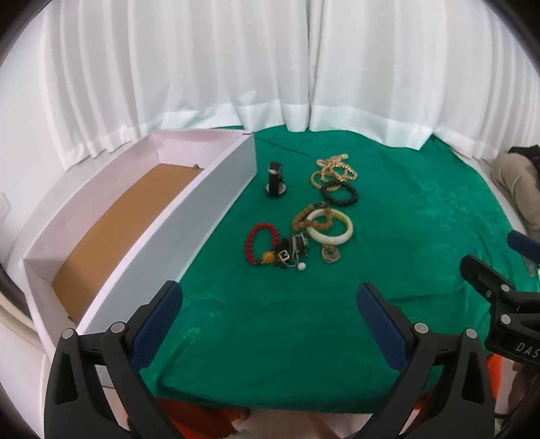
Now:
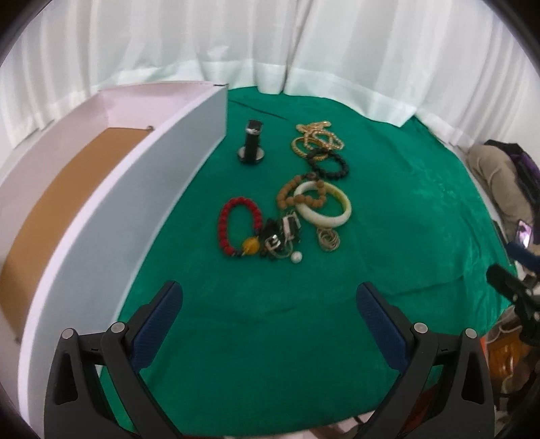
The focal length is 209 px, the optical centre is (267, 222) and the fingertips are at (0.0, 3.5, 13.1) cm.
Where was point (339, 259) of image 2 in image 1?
[337, 269]
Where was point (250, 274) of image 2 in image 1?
[265, 277]
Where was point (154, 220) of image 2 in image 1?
[197, 240]
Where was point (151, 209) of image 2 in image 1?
[196, 232]
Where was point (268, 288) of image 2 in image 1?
[277, 288]
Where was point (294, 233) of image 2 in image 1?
[300, 248]
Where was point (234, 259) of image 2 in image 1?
[255, 266]
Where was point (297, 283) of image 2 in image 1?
[300, 285]
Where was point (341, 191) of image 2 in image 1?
[346, 216]
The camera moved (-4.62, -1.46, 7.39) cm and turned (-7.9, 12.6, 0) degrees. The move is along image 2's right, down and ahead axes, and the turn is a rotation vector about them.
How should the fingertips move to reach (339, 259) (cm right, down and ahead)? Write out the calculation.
Match in image 1: (337, 269)
Lens distortion: small
Corrected for the turn = (337, 269) rotated by (7.9, -12.6, 0) degrees = (288, 238)
Disparity in x = 288 - 339 = -51 px
Pixels from centre = 288 - 267 = 21 px
Depth = (focal length * move right - pixels from centre * move ahead) / disparity = (209 * (-4.62) - 21 * 7.39) / (-51) = (-965.58 - 155.19) / (-51) = -1120.77 / (-51) = 22.0 cm
Right of the camera ≈ 8.0 cm
Down from the camera ≈ 4.0 cm
From the fingertips = (right, down, depth) - fingertips = (8.0, 4.0, 22.0) - (0.0, 3.5, 13.1) = (8.0, 0.5, 8.9) cm
Would the fingertips close on that exact spot? no
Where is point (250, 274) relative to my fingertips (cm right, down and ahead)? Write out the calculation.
Match in image 1: (265, 277)
Lens distortion: small
Corrected for the turn = (265, 277) rotated by (7.9, -12.6, 0) degrees = (219, 248)
Disparity in x = 219 - 250 = -31 px
Pixels from centre = 219 - 267 = -48 px
Depth = (focal length * move right - pixels from centre * move ahead) / disparity = (209 * (-4.62) - (-48) * 7.39) / (-31) = (-965.58 - (-354.72)) / (-31) = -610.86 / (-31) = 19.7 cm
Right of the camera = (x - centre x) * depth / focal length = (250 - 267) * 19.7 / 209 = -1.6 cm
Down from the camera = (y - centre y) * depth / focal length = (274 - 222) * 19.7 / 209 = 4.9 cm
From the fingertips = (right, down, depth) - fingertips = (-1.6, 4.9, 19.7) - (0.0, 3.5, 13.1) = (-1.6, 1.4, 6.6) cm
Would the fingertips close on that exact spot? no
